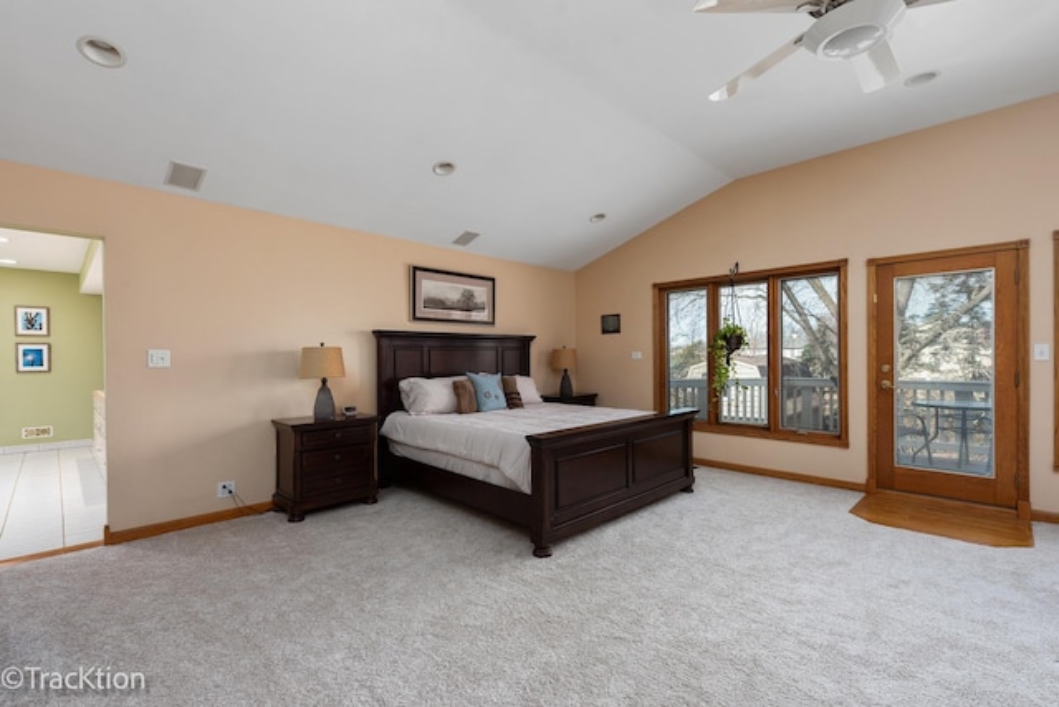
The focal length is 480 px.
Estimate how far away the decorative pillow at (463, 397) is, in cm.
445.3
